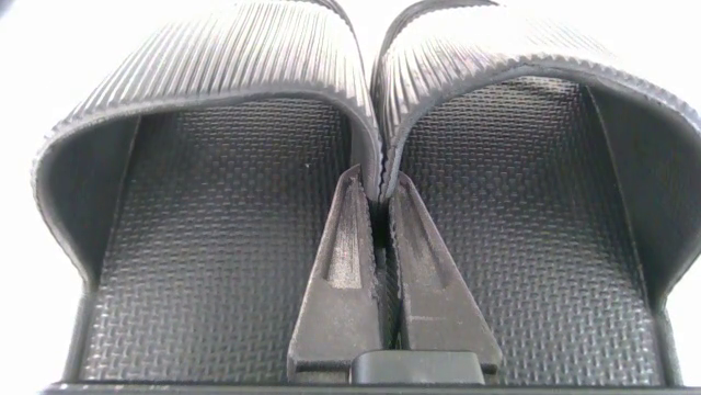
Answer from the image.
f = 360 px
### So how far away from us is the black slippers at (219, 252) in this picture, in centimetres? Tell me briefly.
From where the picture was taken, the black slippers at (219, 252) is about 15.6 cm away.

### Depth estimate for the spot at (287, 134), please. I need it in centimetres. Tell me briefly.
The spot at (287, 134) sits 18.7 cm from the camera.

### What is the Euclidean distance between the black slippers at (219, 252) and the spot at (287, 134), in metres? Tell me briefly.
The black slippers at (219, 252) and the spot at (287, 134) are 0.069 m apart.

